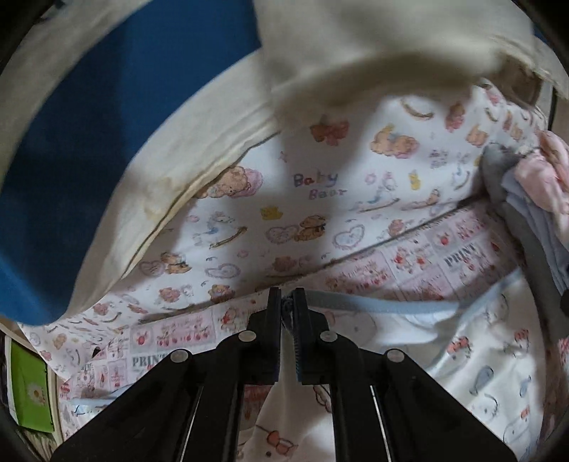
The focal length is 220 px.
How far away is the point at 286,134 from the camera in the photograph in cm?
11.3

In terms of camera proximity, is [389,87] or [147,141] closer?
[147,141]

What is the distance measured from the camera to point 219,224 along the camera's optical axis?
0.157 m

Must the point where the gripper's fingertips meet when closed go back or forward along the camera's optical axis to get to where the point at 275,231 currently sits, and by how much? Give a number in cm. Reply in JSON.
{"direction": "forward", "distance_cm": 4.9}

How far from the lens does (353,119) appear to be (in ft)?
0.385

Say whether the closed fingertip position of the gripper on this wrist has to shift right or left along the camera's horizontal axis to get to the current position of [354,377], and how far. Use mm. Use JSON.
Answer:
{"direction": "right", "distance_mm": 23}

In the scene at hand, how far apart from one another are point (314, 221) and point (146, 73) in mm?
159

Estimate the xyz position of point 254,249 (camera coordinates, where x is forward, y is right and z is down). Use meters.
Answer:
(0.192, -0.025, 0.011)

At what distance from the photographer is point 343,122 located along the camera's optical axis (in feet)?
0.385

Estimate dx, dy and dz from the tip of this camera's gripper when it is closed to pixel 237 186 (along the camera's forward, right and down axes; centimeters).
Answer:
(0.1, -2.9, -6.7)

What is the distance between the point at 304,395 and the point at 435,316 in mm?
120

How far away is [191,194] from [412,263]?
198 mm

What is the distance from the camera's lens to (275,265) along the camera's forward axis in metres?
0.211

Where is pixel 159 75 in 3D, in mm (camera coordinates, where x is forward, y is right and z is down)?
(68, -58, -75)

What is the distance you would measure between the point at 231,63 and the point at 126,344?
276 millimetres

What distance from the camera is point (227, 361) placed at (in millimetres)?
65

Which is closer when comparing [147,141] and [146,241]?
[147,141]

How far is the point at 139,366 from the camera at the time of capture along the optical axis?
6.41 inches

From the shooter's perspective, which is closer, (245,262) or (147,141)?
(147,141)

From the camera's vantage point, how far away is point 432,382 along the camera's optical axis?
0.155 ft

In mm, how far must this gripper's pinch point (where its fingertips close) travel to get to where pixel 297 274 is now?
95

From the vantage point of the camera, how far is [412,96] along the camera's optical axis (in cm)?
11.0

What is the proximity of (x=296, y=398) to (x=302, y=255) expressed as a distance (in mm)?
131

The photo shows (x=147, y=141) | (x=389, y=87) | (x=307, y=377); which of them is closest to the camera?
(x=307, y=377)

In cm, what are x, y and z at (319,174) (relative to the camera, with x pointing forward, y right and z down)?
(13.8, 2.3, -4.1)

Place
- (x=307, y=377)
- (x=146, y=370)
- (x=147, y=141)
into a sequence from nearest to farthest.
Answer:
(x=307, y=377) → (x=147, y=141) → (x=146, y=370)

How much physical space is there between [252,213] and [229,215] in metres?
0.016
